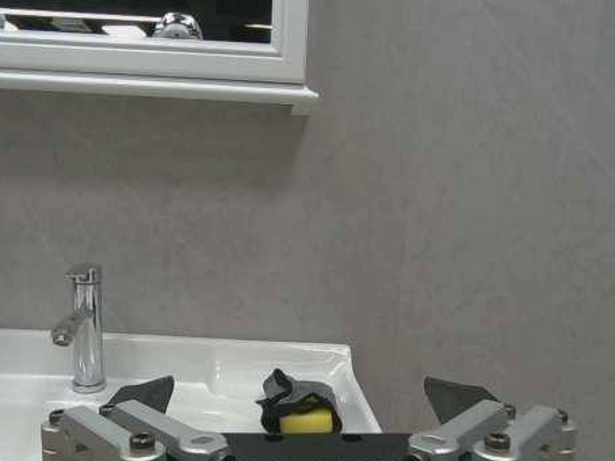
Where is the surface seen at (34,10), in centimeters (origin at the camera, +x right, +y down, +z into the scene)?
(-37.8, -30.5, 72.5)

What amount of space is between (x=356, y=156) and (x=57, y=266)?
0.512 metres

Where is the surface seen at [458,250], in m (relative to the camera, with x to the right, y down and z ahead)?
(0.246, 0.033, 0.887)

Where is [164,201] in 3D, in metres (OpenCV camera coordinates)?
(-0.228, -0.046, 0.834)

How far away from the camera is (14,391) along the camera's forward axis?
74.6cm

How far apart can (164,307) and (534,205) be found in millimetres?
627

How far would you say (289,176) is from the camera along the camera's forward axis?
85.2cm

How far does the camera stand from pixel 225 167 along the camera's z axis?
2.759ft

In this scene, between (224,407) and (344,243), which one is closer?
(224,407)

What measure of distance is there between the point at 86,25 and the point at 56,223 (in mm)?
301

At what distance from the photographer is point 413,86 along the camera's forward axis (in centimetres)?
86.3

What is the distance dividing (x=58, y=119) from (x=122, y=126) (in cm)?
9.9

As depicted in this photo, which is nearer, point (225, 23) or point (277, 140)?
point (225, 23)

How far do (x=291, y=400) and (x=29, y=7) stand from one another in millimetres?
640

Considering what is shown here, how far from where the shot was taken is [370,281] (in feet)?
2.876

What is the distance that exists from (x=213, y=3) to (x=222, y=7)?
0.014 metres

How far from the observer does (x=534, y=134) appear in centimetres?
88.6

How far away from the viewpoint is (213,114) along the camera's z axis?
83.4 cm

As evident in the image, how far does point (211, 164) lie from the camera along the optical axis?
0.839 metres

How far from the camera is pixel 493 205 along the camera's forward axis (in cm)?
88.8

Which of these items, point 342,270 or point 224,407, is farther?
point 342,270
